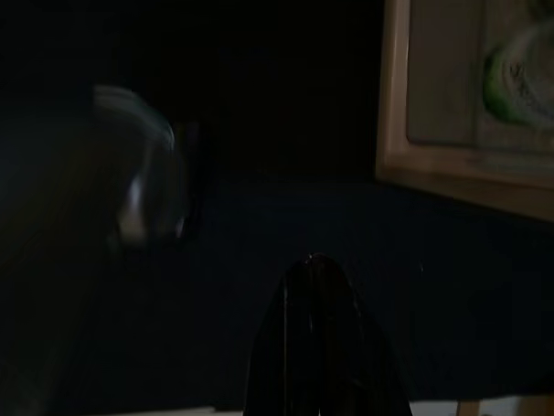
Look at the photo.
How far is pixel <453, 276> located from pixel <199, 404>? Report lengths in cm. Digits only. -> 38.7
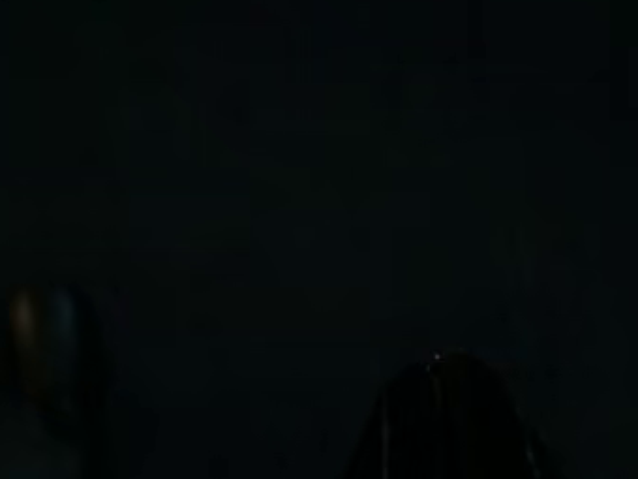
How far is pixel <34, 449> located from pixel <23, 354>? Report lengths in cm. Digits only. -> 19.7
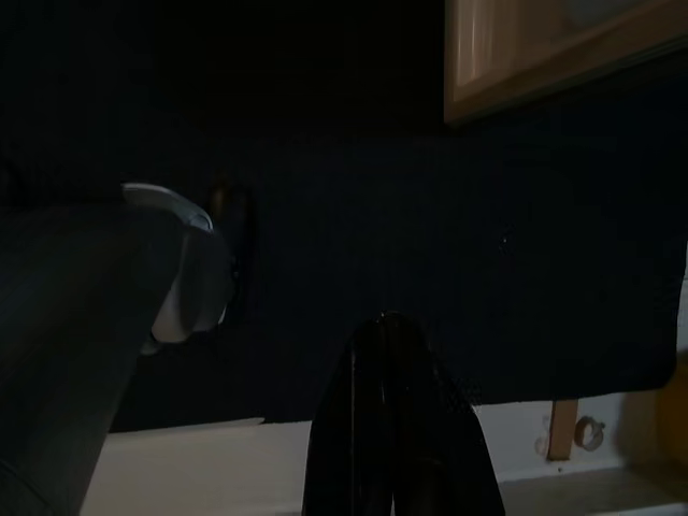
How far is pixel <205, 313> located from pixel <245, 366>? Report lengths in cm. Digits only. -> 35.7
